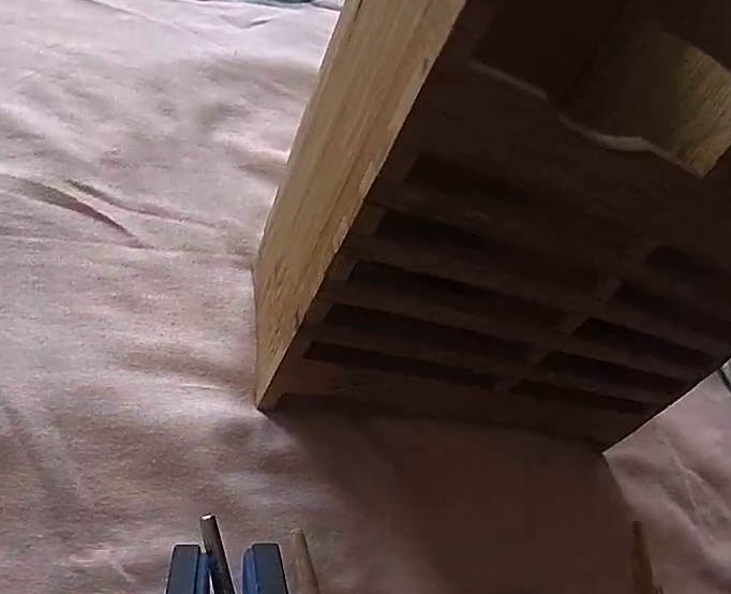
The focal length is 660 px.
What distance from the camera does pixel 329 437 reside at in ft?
0.624

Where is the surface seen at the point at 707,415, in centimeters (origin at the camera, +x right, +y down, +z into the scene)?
(16.3, 4.8, 28.1)

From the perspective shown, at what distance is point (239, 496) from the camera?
16.8 centimetres

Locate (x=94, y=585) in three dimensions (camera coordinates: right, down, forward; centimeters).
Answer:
(-6.3, 6.8, 13.8)

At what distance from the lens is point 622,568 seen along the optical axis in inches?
8.13

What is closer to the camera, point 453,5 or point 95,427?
point 453,5

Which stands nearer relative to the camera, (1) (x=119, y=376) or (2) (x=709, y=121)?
(2) (x=709, y=121)

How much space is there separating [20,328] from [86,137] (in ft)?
0.304

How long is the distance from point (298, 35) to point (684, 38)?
236 mm

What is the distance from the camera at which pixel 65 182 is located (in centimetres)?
21.4

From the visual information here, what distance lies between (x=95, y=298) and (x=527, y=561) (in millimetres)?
156

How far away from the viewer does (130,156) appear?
0.772 ft

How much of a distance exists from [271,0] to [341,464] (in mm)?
288

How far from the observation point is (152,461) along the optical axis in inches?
6.48

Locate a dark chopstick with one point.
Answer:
[219, 563]

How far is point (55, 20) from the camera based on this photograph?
0.279m

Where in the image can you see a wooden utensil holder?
[526, 180]

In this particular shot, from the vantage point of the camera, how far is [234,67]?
30.1 centimetres

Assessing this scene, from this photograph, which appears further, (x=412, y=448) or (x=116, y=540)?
(x=412, y=448)
